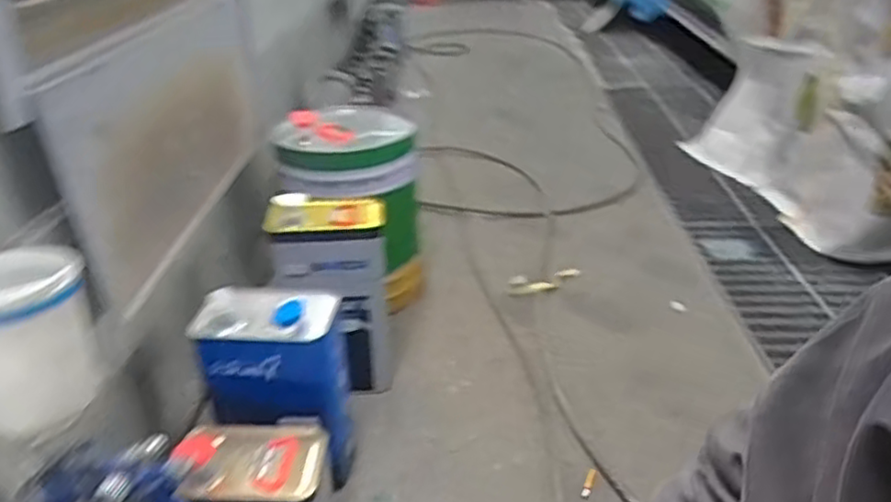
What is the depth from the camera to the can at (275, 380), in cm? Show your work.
Opposite edges: (334, 293), (334, 488)
Actual size across the view ≈ 26.3 cm
Size in pixels = 488 - 293 = 195 px
Focal length ≈ 700 px
Depth = focal length * actual size / size in pixels = 700 * 26.3 / 195 = 94.4 cm
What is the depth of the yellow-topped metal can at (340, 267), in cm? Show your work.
Opposite edges: (344, 199), (355, 391)
Actual size across the view ≈ 31.1 cm
Size in pixels = sqrt((355 - 344)^2 + (391 - 199)^2) = 192 px
Depth = focal length * actual size / size in pixels = 700 * 31.1 / 192 = 113.4 cm
